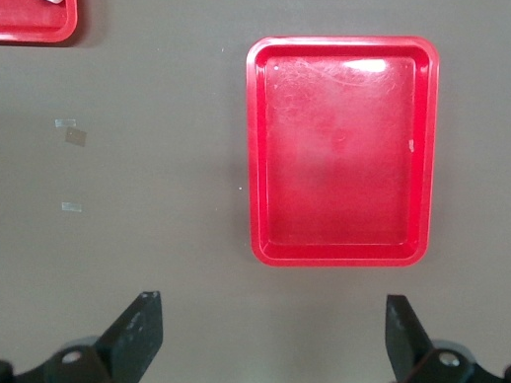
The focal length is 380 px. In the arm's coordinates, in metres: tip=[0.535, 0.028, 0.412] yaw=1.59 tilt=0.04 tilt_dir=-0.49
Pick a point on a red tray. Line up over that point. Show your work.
Red tray: pixel (343, 108)
Where the gripper would land: (298, 162)
Error right in the image ≈ 0.067 m
Error up in the image ≈ 0.080 m
Image right, in the arm's axes = (cos(yaw), sin(yaw)) = (cos(1.59), sin(1.59)) = (-0.019, 1.000)
Image up, in the arm's axes = (-sin(yaw), cos(yaw)) = (-1.000, -0.019)
Move = error right × image right + error up × image up = 0.067 × (-0.019, 1.000) + 0.080 × (-1.000, -0.019) = (-0.081, 0.065) m
New position = tip + move = (0.535, 0.028) + (-0.081, 0.065) = (0.454, 0.093) m
Length of the move = √((-0.081)² + 0.065²) = 0.104 m
Lined up already (within 0.02 m)? 0.104 ≥ 0.02, so no
